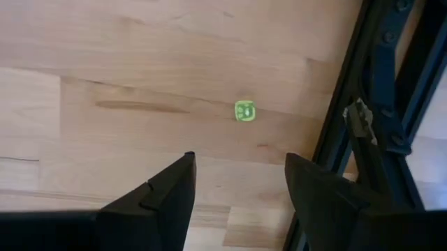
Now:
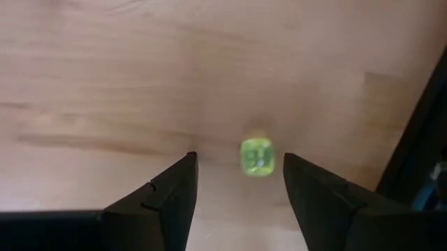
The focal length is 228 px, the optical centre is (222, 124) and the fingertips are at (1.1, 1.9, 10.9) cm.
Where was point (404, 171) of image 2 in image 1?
[334, 119]
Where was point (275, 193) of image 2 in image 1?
[257, 136]
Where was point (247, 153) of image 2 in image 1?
[238, 109]
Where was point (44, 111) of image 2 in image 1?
[113, 85]
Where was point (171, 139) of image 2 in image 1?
[192, 102]
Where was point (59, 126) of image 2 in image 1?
[122, 95]
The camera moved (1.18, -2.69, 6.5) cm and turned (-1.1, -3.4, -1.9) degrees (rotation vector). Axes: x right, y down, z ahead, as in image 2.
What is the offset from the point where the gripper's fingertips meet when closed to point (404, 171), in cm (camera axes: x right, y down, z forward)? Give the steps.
Match in image 1: (334, 119)
Lens distortion: small
Corrected for the turn = (334, 119) rotated by (1.1, 3.4, 1.9) degrees = (352, 118)
Parallax in y = 118 - 171 = -53 px
Pixels from centre = 118 - 124 = -6 px
Depth = (focal length · move down - pixels from centre · move ahead) / parallax = (228 · (-2.69) - (-6) · 6.5) / (-53) = (-613.32 - (-39)) / (-53) = -574.32 / (-53) = 10.8 cm
Right of the camera = (x - centre x) · depth / focal length = (404 - 222) · 10.8 / 228 = 8.6 cm
Down from the camera = (y - centre y) · depth / focal length = (171 - 124) · 10.8 / 228 = 2.2 cm
From the fingertips = (right, down, depth) - fingertips = (8.6, 2.2, 10.8) - (1.1, 1.9, 10.9) = (7.5, 0.3, -0.1) cm
Is that point where the fingertips would close? no
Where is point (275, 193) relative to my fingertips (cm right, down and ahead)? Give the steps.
Match in image 1: (257, 136)
Lens distortion: small
Corrected for the turn = (257, 136) rotated by (1.1, 3.4, 1.9) degrees = (271, 133)
Parallax in y = 133 - 193 = -60 px
Pixels from centre = 133 - 124 = 9 px
Depth = (focal length · move down - pixels from centre · move ahead) / parallax = (228 · (-2.69) - 9 · 6.5) / (-60) = (-613.32 - 58.5) / (-60) = -671.82 / (-60) = 11.2 cm
Right of the camera = (x - centre x) · depth / focal length = (275 - 222) · 11.2 / 228 = 2.6 cm
Down from the camera = (y - centre y) · depth / focal length = (193 - 124) · 11.2 / 228 = 3.4 cm
From the fingertips = (right, down, depth) - fingertips = (2.6, 3.4, 11.2) - (1.1, 1.9, 10.9) = (1.5, 1.5, 0.3) cm
Is that point where the fingertips would close? maybe
